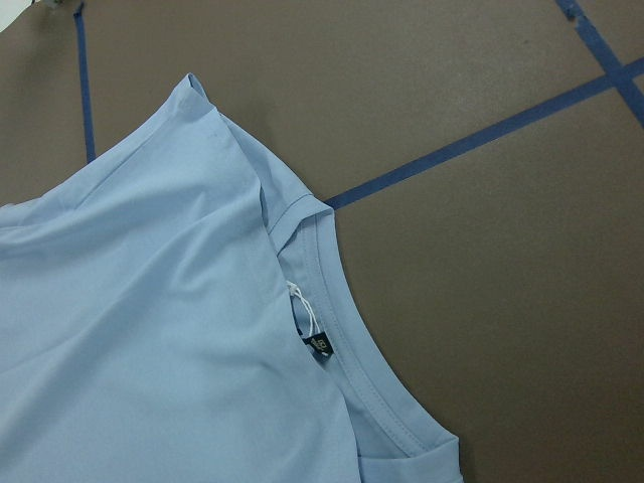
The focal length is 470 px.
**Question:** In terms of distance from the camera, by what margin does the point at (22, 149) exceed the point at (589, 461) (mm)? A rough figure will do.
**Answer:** 249 mm

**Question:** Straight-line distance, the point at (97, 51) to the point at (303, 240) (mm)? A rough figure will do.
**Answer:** 334 mm

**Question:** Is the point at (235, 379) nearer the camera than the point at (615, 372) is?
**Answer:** no

